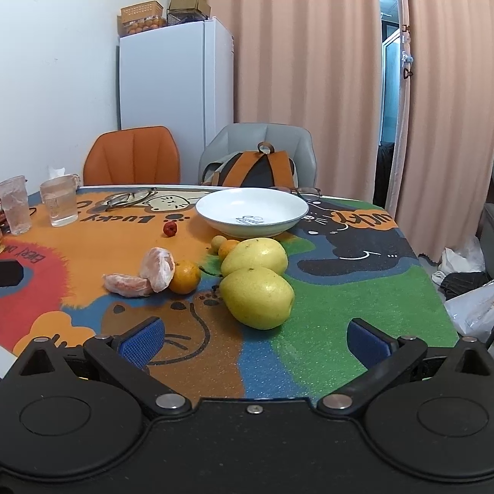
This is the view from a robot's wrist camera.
direction to move the small red fruit at (169,229) to reach the yellow pear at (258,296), left or right: right
the depth move for the white bowl at (239,212) to reach the backpack at (262,167), relative to the camera, is farther
The small red fruit at (169,229) is placed, relative to the backpack at (262,167), to the left in this shot.
